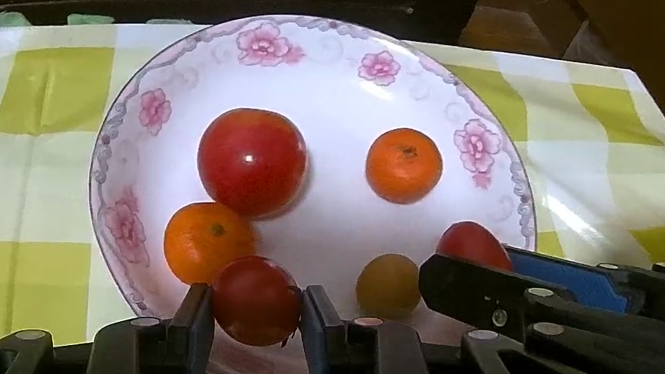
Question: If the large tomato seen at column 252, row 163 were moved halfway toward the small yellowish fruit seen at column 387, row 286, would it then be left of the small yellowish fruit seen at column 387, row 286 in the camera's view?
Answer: Yes.

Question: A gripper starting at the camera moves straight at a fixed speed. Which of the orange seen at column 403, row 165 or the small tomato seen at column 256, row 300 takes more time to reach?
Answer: The orange.

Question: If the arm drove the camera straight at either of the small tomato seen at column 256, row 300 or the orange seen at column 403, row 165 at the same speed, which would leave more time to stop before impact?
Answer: The orange.

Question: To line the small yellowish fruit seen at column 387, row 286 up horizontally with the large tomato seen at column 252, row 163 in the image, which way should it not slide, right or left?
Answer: Right.

